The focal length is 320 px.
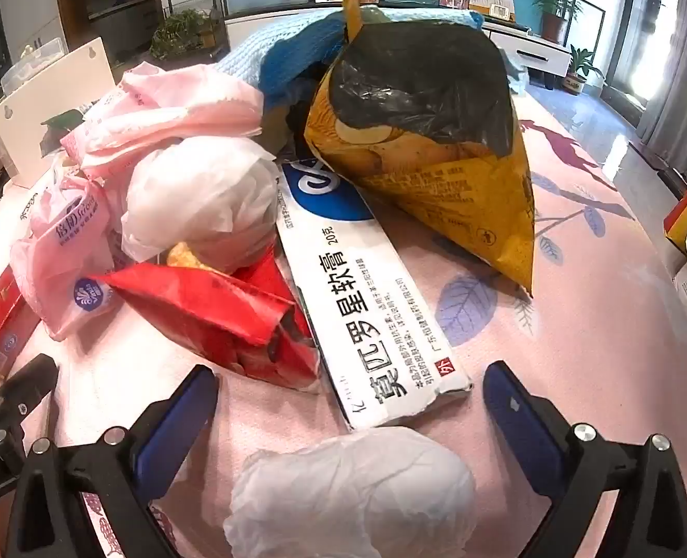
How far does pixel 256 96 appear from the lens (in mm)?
109

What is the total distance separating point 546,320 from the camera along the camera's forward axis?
4.85 inches

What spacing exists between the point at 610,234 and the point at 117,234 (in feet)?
0.931

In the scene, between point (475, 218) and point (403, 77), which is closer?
point (403, 77)

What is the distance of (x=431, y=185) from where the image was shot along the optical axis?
0.109 meters

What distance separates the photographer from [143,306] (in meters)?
0.078

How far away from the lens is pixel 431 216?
129 mm

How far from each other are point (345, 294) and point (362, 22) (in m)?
0.090

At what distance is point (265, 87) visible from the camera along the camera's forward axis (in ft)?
0.371

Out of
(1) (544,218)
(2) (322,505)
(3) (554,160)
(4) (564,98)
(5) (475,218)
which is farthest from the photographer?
(4) (564,98)

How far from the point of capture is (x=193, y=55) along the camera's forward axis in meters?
1.287

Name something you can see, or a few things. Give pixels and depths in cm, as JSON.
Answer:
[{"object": "white ointment box", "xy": [362, 292], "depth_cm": 11.3}, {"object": "white tissue ball", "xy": [202, 198], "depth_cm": 10.0}, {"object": "red snack bag", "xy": [223, 319], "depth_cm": 7.1}, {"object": "yellow chip bag", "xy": [434, 137], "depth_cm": 8.6}, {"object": "crumpled white tissue", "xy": [357, 504], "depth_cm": 5.9}]

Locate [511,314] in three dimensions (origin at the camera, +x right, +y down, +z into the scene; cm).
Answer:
(7.4, 1.6, 12.6)

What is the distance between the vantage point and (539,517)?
7.4cm

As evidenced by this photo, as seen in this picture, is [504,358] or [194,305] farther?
[504,358]

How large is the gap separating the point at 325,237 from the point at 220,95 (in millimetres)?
73

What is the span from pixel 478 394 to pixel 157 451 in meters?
0.108

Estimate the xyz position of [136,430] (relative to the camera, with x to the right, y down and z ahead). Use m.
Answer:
(-0.056, 0.041, 0.065)
